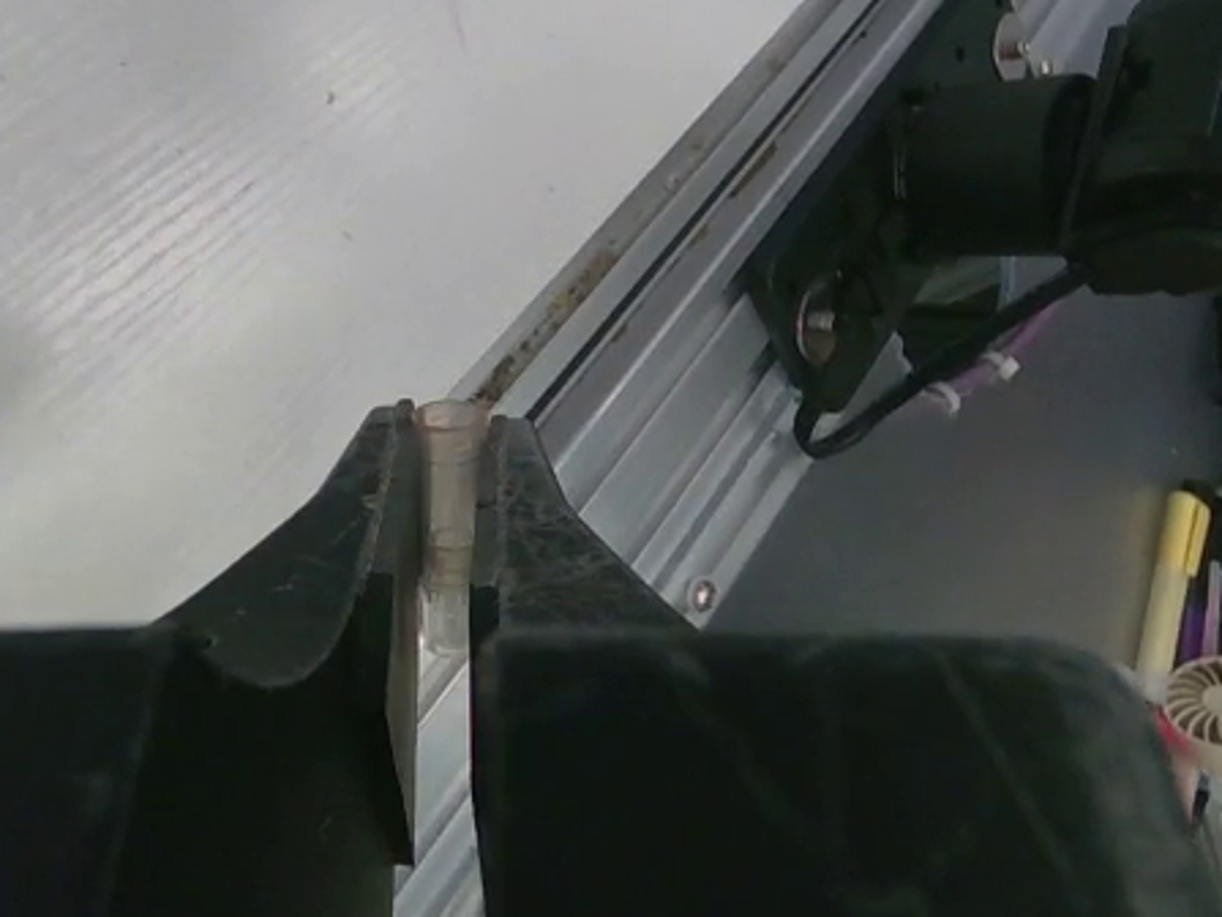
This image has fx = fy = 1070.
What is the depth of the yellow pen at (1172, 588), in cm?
59.2
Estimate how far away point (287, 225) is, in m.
0.239
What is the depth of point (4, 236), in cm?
20.0
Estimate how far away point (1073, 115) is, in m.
0.343
